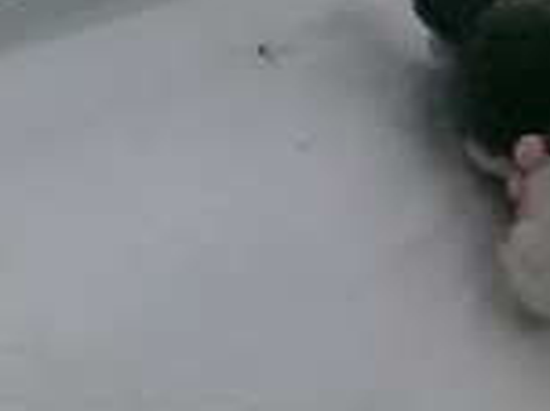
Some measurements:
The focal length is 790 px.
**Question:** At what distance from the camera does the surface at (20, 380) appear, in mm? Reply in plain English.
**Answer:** About 158mm.

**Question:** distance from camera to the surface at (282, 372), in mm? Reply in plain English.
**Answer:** Roughly 178mm from the viewpoint.

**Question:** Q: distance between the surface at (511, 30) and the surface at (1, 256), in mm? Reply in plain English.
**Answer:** approx 145mm

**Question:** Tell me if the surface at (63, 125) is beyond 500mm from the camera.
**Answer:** No

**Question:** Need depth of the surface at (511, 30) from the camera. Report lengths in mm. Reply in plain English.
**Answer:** Roughly 220mm from the viewpoint.

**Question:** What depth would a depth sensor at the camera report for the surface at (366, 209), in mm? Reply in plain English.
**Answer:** That's 222mm.

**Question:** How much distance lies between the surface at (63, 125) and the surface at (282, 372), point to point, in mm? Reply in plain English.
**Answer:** Approximately 89mm.

